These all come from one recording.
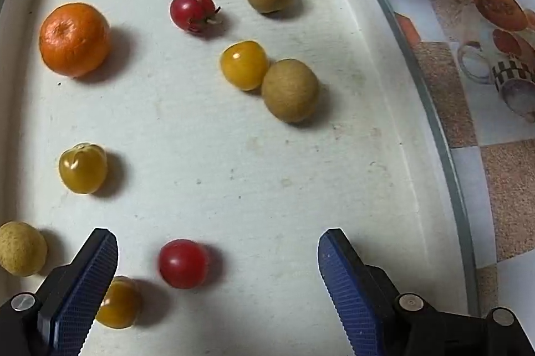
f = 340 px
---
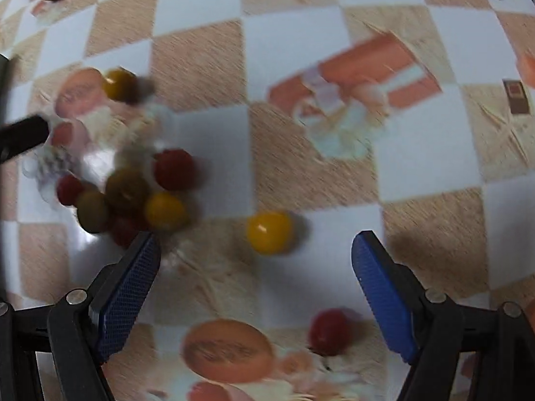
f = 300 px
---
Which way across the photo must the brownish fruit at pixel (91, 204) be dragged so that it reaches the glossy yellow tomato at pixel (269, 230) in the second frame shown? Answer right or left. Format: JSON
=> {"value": "right"}
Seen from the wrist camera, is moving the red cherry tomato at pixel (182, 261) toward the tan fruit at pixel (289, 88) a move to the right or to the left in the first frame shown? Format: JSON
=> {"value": "right"}
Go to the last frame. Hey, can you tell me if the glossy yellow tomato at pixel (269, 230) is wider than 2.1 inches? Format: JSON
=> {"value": false}
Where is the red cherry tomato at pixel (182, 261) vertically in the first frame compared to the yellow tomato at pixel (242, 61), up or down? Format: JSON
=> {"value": "down"}
